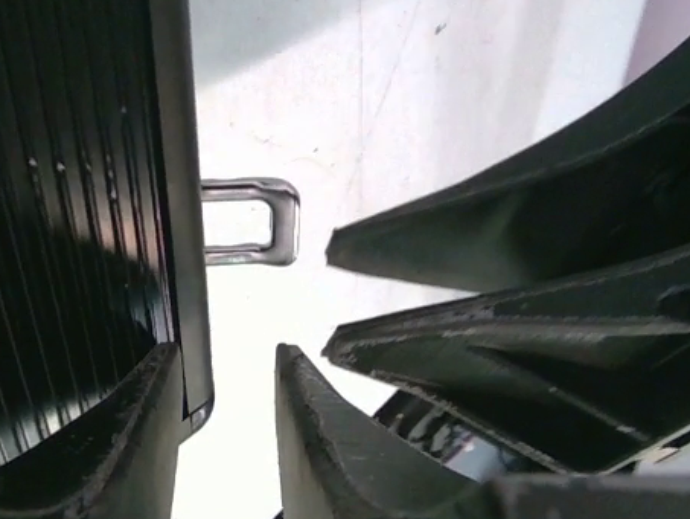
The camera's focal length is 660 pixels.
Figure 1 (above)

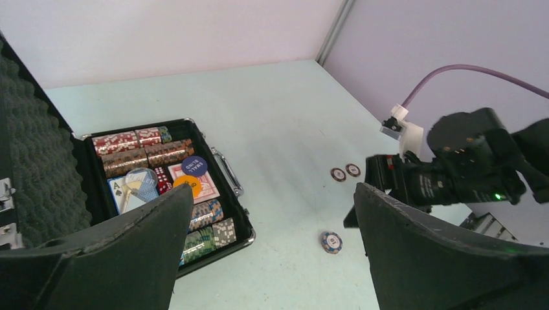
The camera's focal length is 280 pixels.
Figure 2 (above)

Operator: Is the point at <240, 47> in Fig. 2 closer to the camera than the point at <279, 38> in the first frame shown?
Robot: no
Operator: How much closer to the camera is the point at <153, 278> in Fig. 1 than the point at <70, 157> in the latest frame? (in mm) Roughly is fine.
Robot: 301 mm
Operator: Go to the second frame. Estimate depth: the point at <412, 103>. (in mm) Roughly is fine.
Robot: 837 mm
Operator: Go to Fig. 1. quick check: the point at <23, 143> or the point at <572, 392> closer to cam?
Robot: the point at <23, 143>
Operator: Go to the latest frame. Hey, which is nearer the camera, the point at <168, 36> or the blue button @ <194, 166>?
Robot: the blue button @ <194, 166>
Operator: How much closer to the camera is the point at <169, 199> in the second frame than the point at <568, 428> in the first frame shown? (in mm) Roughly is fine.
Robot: 72 mm
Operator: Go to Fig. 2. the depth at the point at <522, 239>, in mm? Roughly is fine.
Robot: 717 mm
